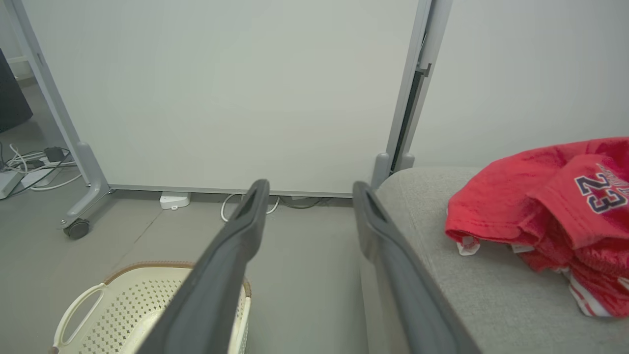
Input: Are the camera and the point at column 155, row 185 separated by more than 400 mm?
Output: yes
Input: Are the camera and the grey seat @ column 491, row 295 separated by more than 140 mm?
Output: yes
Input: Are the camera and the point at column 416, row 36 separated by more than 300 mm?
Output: yes
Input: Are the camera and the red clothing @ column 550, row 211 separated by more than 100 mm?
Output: yes
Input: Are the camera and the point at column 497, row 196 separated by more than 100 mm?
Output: yes
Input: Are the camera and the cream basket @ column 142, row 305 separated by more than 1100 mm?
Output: no
